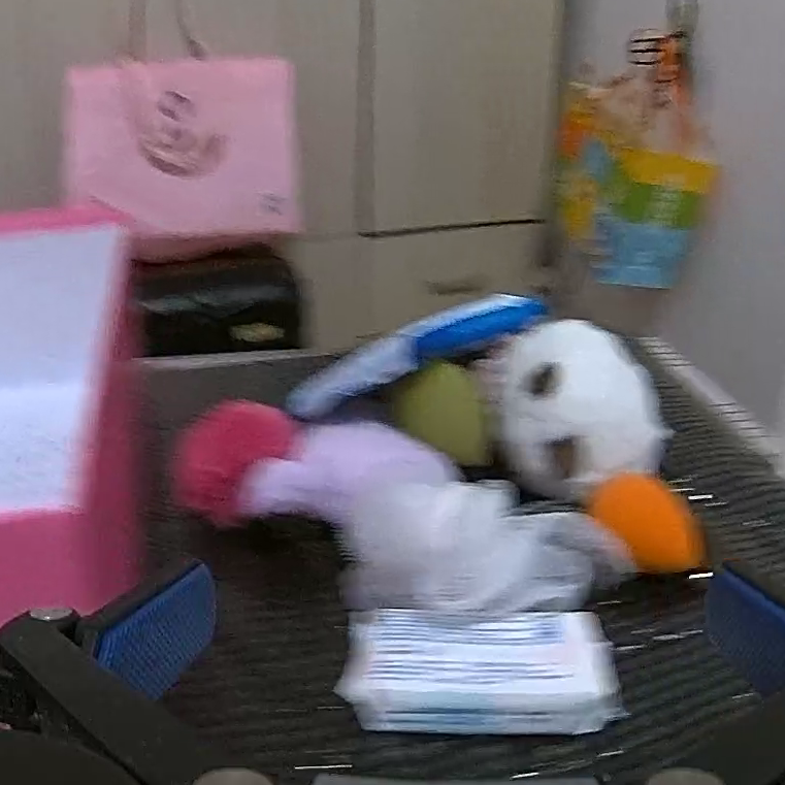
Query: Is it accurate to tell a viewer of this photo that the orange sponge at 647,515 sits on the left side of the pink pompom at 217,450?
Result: no
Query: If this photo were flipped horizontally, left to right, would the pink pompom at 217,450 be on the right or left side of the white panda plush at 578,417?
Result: right
